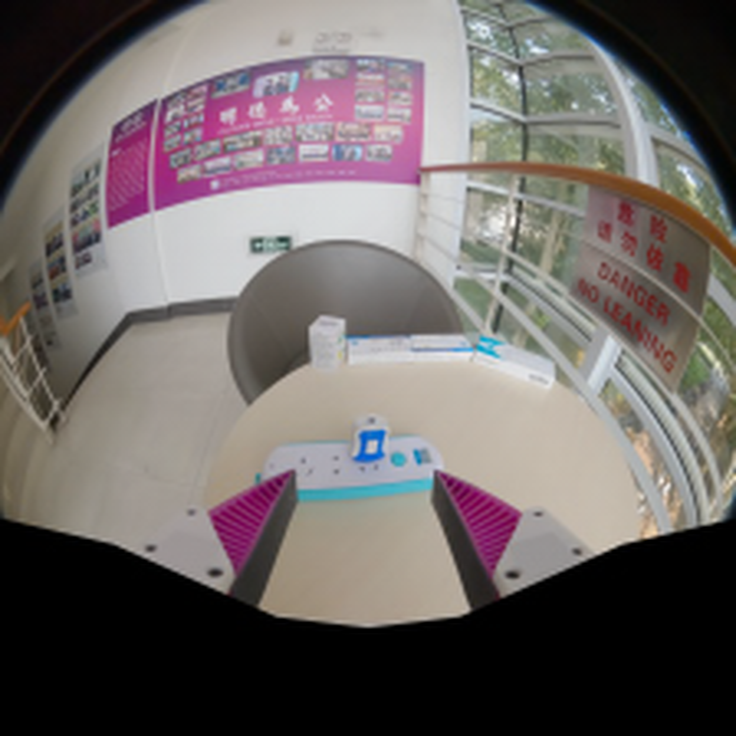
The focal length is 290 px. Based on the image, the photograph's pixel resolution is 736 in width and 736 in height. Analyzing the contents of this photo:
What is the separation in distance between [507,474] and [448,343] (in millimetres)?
265

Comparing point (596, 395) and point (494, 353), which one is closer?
point (494, 353)

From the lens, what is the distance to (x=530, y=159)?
1.70 m

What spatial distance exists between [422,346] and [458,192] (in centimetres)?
202.5

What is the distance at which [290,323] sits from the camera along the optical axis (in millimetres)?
1004

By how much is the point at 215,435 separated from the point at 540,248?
266.8 centimetres

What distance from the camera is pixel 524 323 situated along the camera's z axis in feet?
2.72

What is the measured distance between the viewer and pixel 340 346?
0.44 metres

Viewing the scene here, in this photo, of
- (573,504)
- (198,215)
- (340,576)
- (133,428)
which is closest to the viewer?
(340,576)

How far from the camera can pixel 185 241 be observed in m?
1.90

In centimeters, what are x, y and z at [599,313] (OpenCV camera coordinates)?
(53.6, -12.3, 49.3)

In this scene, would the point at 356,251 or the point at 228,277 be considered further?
the point at 228,277

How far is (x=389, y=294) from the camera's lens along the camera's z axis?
3.519 ft

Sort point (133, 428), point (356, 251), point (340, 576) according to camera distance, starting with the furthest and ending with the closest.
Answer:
point (133, 428) → point (356, 251) → point (340, 576)

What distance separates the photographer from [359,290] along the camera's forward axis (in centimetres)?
106.3

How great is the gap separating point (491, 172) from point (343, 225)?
4.501ft

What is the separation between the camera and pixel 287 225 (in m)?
1.98

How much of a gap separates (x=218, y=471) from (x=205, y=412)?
4.339 feet

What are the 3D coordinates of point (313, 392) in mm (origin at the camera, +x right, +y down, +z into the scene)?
(-79, 37, 412)

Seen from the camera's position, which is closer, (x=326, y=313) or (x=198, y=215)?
(x=326, y=313)

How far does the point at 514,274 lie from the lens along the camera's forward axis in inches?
95.51

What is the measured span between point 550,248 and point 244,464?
2388 millimetres

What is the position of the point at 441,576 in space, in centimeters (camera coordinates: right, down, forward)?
(6.8, 19.4, 20.6)
